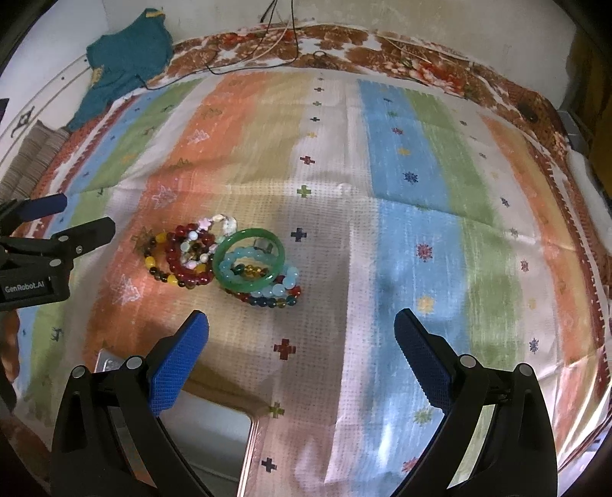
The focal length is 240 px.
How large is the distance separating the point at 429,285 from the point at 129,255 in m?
0.344

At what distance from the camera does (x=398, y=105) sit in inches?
15.05

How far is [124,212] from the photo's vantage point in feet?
0.841

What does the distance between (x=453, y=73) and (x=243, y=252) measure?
0.798 m

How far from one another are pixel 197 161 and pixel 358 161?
22.7 cm

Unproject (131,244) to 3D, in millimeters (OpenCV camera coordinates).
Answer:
(-215, -7, 235)

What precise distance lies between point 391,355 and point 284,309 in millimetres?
108

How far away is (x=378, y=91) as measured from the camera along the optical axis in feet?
1.330

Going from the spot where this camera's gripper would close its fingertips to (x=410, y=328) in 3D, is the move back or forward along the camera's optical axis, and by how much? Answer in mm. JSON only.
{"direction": "back", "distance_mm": 35}

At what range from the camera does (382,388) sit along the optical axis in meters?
0.173

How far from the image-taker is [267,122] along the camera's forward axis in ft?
1.106

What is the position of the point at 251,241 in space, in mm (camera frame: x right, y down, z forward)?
(-56, -9, 242)

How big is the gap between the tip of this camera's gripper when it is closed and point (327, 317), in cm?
8.1

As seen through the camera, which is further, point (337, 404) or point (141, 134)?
point (141, 134)

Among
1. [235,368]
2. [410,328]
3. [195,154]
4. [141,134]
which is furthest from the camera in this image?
[141,134]

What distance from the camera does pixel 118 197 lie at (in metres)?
0.267

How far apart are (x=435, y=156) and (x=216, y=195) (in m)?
0.329

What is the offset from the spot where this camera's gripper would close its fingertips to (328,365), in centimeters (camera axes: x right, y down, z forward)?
(1.9, 6.2, 5.5)

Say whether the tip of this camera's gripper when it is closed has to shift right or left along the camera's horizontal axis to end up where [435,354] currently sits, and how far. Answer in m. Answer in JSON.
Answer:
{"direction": "right", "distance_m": 0.048}

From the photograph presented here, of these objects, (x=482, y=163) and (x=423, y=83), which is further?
(x=423, y=83)

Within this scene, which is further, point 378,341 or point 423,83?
point 423,83

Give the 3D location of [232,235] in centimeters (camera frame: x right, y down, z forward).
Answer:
(-7.6, -1.6, 24.1)

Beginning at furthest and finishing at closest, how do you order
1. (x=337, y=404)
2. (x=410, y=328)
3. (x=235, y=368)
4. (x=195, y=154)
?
(x=195, y=154)
(x=235, y=368)
(x=337, y=404)
(x=410, y=328)

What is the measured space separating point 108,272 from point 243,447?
0.247 meters

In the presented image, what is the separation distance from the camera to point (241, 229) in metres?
0.249

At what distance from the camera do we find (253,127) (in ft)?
1.091

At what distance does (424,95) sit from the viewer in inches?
16.57
